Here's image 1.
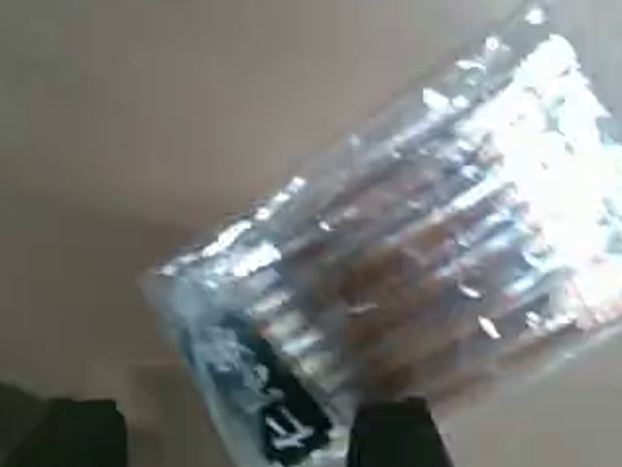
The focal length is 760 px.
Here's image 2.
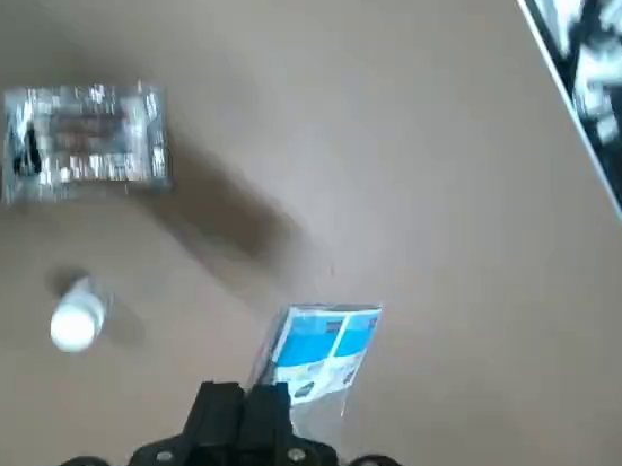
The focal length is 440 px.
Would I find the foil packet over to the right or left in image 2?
Left

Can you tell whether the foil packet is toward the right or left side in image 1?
Right

